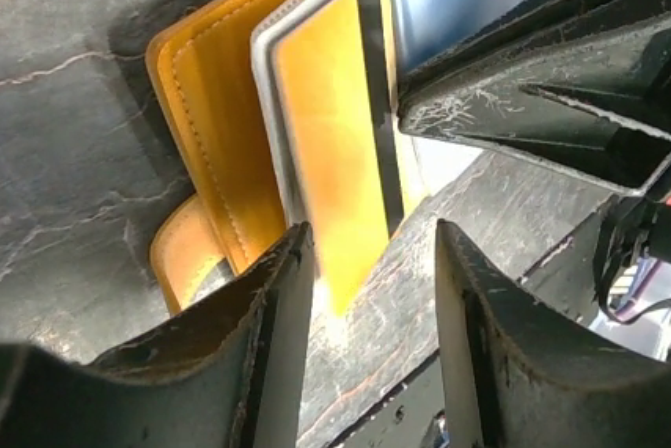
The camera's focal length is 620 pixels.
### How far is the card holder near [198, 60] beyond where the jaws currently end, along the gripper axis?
~0.014 m

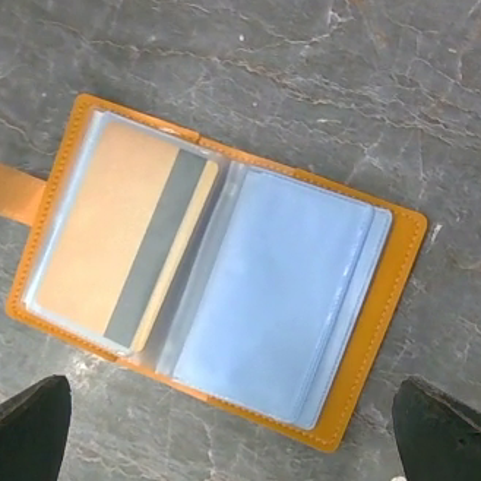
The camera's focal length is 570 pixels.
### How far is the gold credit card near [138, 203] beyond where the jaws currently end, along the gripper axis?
~0.112 m

